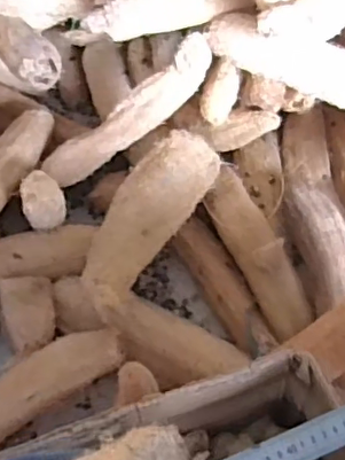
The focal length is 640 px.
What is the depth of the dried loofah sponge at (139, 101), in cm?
91.5
